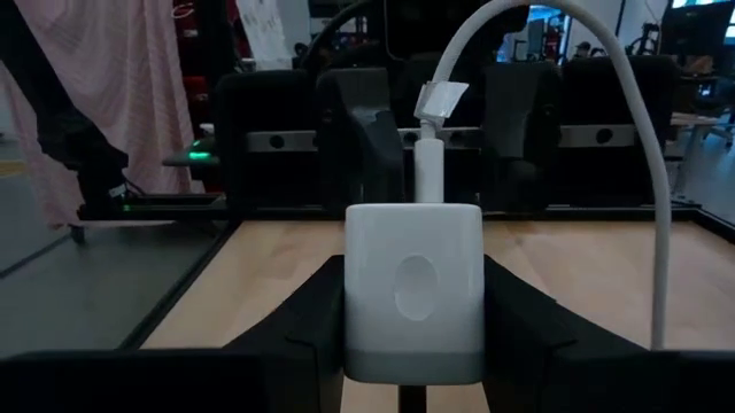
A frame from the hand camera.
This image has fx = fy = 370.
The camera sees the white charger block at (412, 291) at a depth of 8.3 centimetres.
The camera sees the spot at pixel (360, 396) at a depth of 30.4 centimetres.
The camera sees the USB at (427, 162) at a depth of 9.9 centimetres.
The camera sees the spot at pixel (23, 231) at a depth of 288.8 centimetres.
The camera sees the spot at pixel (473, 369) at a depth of 8.1 centimetres.
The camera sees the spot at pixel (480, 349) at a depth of 8.3 centimetres.
